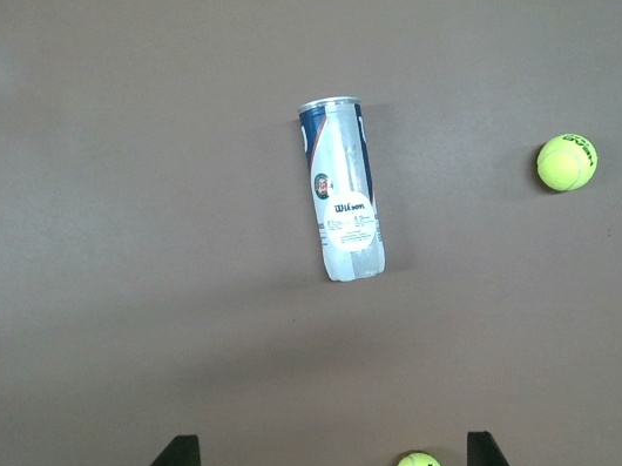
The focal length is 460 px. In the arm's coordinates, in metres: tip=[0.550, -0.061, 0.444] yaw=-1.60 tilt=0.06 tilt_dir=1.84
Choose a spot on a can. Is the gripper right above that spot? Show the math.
Can: at (342, 184)
Spot straight below the gripper: (372, 273)
Error right in the image: about -0.031 m
Error up in the image: about 0.113 m
Image right, in the arm's axes = (cos(yaw), sin(yaw)) = (cos(-1.60), sin(-1.60)) = (-0.029, -1.000)
Image up, in the arm's axes = (-sin(yaw), cos(yaw)) = (1.000, -0.029)
Move = error right * image right + error up * image up = -0.031 * (-0.029, -1.000) + 0.113 * (1.000, -0.029) = (0.114, 0.028) m
Target = tip + move = (0.550, -0.061) + (0.114, 0.028) = (0.664, -0.033) m
Length of the move = sqrt(0.114^2 + 0.028^2) = 0.117 m
Lined up (within 0.02 m)? 0.117 >= 0.02, so no
